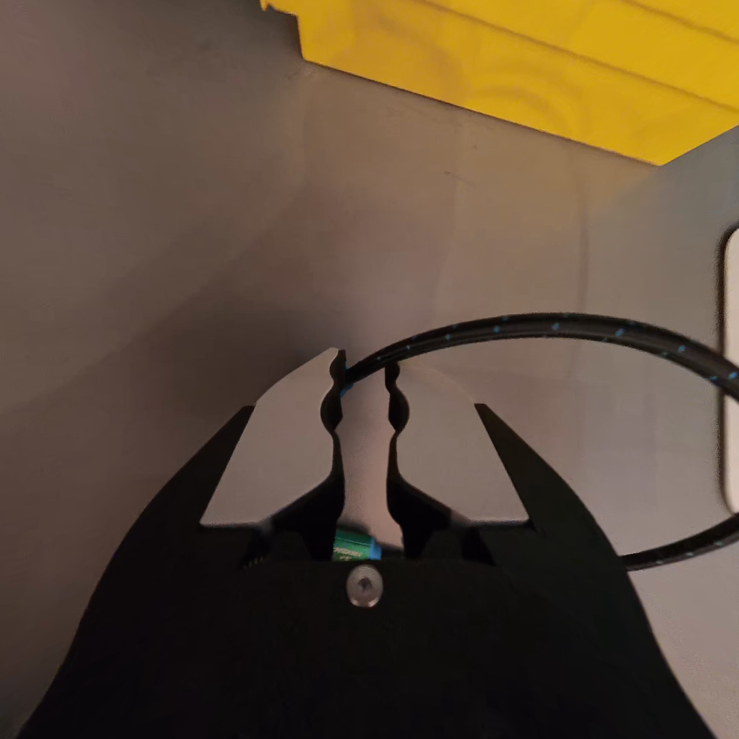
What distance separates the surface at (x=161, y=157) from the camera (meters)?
Looks like 0.174 m.
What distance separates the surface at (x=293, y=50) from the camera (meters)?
Looks like 0.190 m.
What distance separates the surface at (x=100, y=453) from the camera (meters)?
Looks like 0.161 m.
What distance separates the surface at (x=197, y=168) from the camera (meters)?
Looks like 0.177 m.
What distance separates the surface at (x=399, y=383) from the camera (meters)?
Looks like 0.105 m.
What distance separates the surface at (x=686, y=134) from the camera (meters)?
Looks like 0.200 m.
